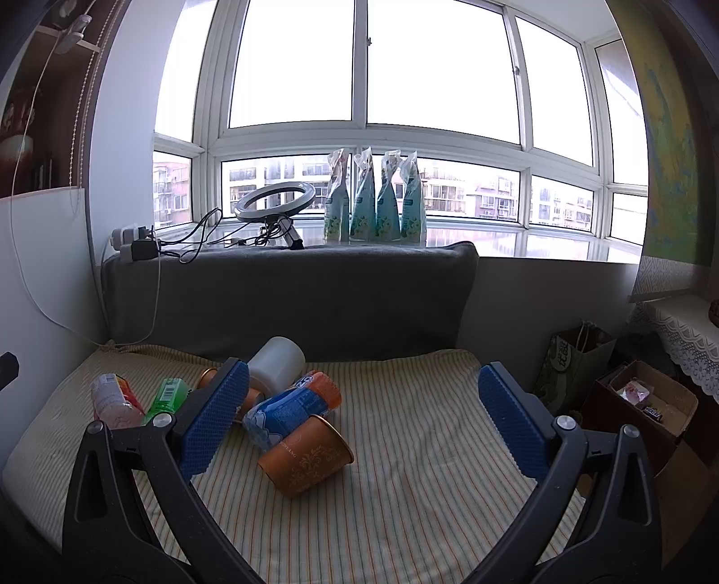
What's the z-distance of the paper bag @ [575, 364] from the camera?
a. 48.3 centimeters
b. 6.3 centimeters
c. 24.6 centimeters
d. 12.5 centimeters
a
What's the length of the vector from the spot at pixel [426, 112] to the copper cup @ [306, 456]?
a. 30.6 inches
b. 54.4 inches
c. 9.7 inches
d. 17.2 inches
b
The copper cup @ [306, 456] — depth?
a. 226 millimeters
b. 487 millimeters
a
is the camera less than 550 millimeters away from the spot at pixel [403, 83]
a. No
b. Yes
a
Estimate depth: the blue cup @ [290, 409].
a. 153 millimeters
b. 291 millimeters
b
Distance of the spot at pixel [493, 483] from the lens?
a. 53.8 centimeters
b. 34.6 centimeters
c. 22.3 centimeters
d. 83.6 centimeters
c
